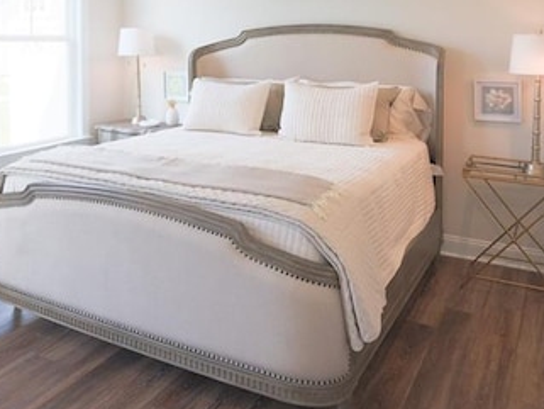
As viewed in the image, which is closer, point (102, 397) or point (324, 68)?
point (102, 397)

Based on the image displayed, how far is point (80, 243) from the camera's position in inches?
109

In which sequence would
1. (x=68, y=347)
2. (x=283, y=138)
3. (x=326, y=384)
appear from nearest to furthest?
(x=326, y=384)
(x=68, y=347)
(x=283, y=138)

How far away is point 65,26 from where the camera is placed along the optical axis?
16.1 feet

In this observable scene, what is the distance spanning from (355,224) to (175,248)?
28.7 inches

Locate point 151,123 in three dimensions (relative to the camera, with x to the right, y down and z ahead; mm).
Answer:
(-1015, -686, 5182)

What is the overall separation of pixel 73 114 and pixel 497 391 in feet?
12.3

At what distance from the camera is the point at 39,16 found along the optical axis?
464 cm

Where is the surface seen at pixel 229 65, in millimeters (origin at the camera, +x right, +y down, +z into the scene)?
(-339, -1101, 4928)

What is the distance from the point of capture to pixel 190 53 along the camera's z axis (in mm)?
5091

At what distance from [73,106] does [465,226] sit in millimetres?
3135

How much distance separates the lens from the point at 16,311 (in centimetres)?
320

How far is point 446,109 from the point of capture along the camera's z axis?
437 cm

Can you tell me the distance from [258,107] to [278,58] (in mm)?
597

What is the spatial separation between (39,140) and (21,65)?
617mm

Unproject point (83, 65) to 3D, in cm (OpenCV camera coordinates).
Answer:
(-157, -117, 504)

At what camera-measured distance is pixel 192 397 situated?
2575 millimetres

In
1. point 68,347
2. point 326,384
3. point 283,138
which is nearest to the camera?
point 326,384

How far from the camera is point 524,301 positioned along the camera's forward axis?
382cm

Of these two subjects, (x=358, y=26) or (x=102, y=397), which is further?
(x=358, y=26)

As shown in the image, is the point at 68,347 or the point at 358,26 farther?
the point at 358,26

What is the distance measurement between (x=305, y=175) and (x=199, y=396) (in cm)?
108

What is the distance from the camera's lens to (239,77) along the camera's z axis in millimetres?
4889
